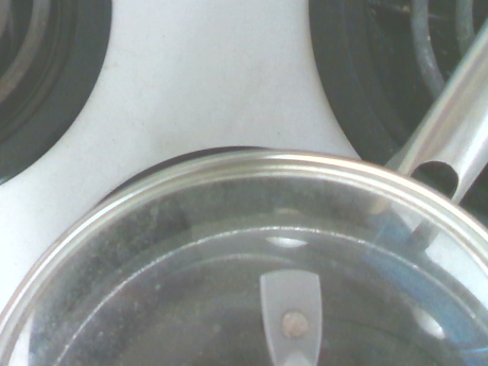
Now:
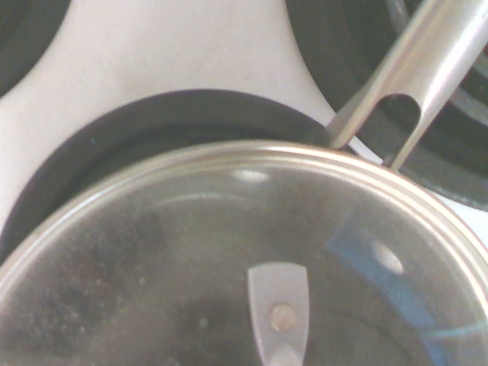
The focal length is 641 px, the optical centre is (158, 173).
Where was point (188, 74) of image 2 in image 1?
[219, 131]
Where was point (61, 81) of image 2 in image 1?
[94, 141]
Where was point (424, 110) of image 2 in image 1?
[462, 177]
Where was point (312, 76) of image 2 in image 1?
[343, 131]
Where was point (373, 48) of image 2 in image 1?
[404, 102]
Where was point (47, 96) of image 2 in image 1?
[81, 156]
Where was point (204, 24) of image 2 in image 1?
[234, 81]
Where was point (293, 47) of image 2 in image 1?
[323, 101]
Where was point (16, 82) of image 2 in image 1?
[51, 143]
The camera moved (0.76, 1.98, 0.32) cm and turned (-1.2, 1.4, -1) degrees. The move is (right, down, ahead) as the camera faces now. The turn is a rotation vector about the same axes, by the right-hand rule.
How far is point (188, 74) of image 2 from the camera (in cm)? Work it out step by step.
Match in image 1: (219, 131)
Lens distortion: small
Without the rotation = (219, 131) rotated by (1.2, -1.4, 1) degrees = (204, 119)
Shift in y = 119 - 74 = 45 px
Pixels from centre = 119 - 173 = -54 px
Depth = (focal length × move down - pixels from centre × move ahead) / shift = (641 × 1.98 - (-54) × 0.32) / 45 = (1269.18 - (-17.28)) / 45 = 1286.46 / 45 = 28.6 cm
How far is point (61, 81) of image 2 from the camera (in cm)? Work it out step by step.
Match in image 1: (94, 141)
Lens distortion: small
Without the rotation = (94, 141) rotated by (1.2, -1.4, 1) degrees = (79, 126)
Shift in y = 126 - 81 = 45 px
Pixels from centre = 126 - 173 = -47 px
Depth = (focal length × move down - pixels from centre × move ahead) / shift = (641 × 1.98 - (-47) × 0.32) / 45 = (1269.18 - (-15.04)) / 45 = 1284.22 / 45 = 28.5 cm
